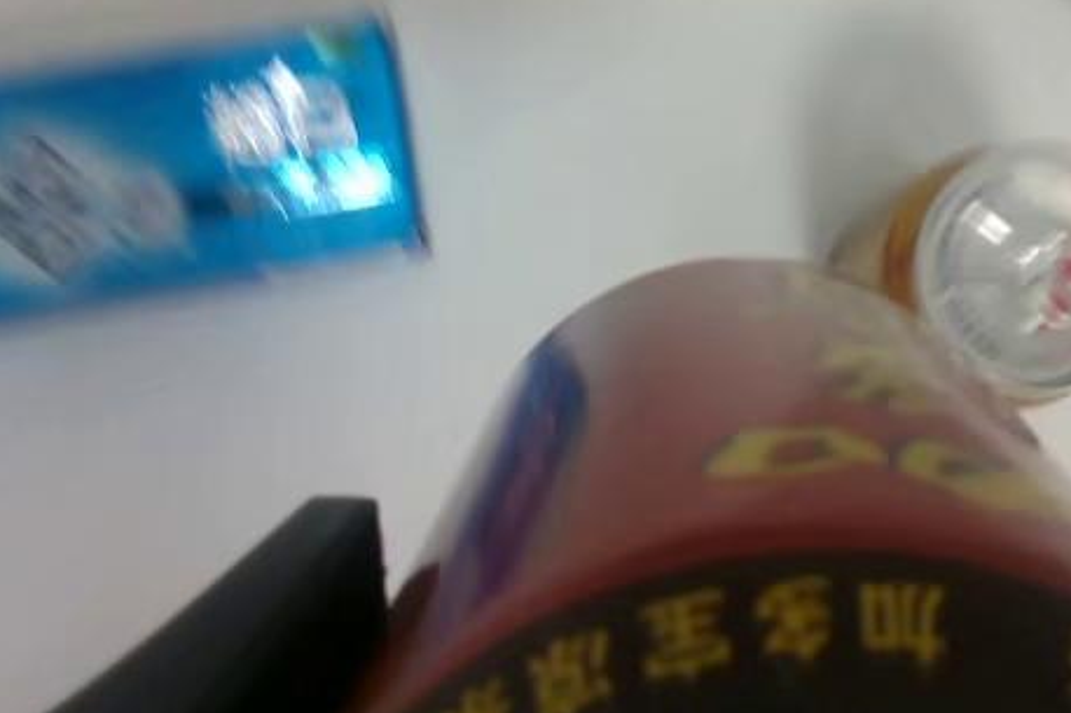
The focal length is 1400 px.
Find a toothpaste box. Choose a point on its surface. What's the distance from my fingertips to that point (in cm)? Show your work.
Where the fingertips would meet: at (788, 617), depth ≈ 12.0 cm
Toothpaste box: at (237, 155), depth ≈ 35.9 cm
Ahead = object depth − fingertip depth = 35.9 − 12.0 = 23.9 cm
Right of the fingertips ≈ -13.0 cm
Down from the fingertips ≈ -5.6 cm
Total distance = √(ahead² + right² + down²) = √(23.9² + (-13.0)² + (-5.6)²) = 27.8 cm
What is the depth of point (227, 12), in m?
0.394
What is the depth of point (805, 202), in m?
0.418
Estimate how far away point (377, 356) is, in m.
0.391
